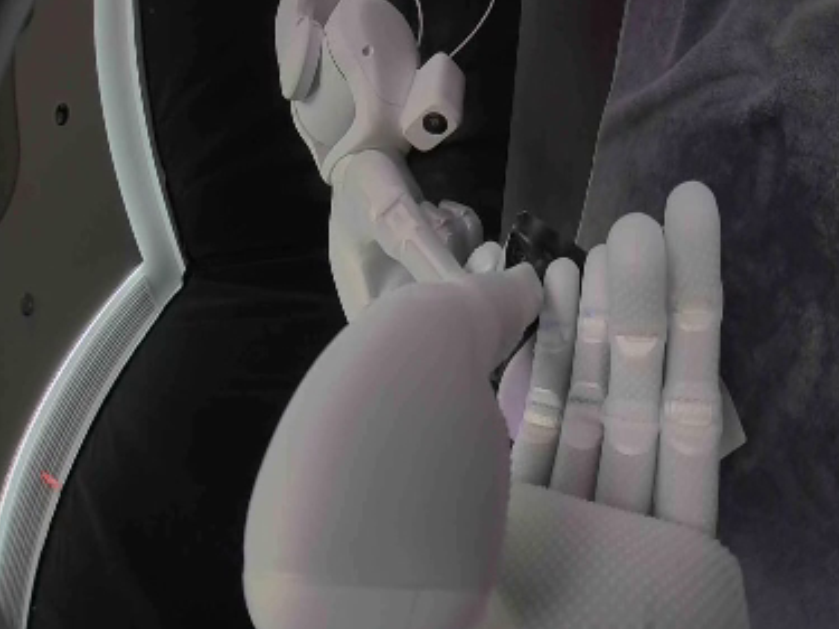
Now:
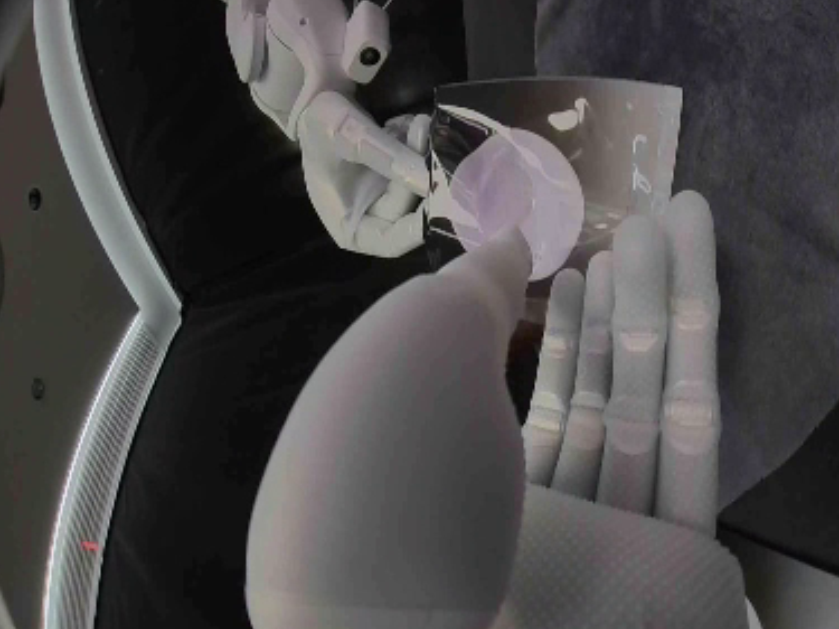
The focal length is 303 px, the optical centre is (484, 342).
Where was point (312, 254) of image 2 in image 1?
[320, 261]
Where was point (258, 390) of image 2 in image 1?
[241, 385]
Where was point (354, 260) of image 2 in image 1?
hidden
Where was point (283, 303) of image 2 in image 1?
[283, 303]
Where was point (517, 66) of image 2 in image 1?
[569, 152]
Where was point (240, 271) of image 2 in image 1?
[247, 256]
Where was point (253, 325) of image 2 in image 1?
[250, 316]
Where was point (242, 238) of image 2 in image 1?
[255, 224]
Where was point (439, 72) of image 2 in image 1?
[478, 119]
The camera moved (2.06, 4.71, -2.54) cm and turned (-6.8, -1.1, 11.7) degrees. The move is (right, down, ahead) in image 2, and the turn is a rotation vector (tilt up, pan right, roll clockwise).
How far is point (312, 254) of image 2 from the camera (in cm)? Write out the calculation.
Match in image 1: (320, 261)
Lens distortion: too large to triangulate
Depth by eye ~ 132.2 cm
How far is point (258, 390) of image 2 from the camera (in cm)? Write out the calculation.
Match in image 1: (241, 385)
Lens distortion: too large to triangulate
Depth by eye ~ 94.3 cm
